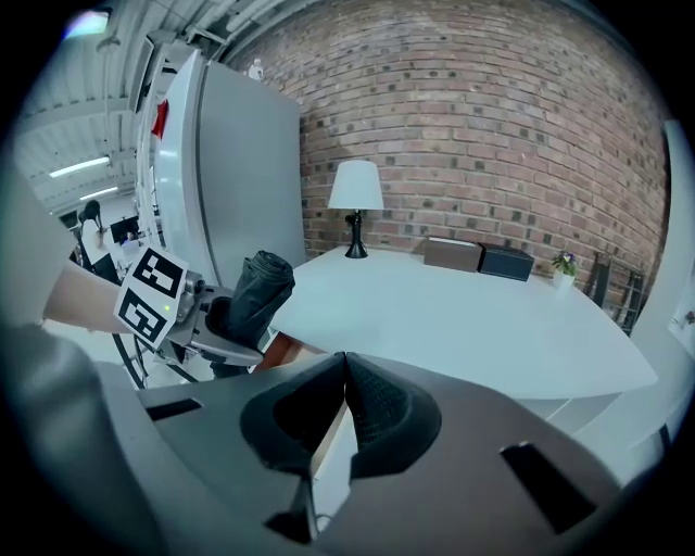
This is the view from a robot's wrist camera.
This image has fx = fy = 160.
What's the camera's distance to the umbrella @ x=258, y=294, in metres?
The umbrella @ x=258, y=294 sits about 0.162 m away.
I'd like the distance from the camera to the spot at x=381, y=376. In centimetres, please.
7.6 cm, roughly.
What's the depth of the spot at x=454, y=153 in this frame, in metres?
0.477 m or so.
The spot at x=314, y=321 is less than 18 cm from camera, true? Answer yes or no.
no
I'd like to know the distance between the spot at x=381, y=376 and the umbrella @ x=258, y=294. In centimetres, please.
approx 14.6 cm
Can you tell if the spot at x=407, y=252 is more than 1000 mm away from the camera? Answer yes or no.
no
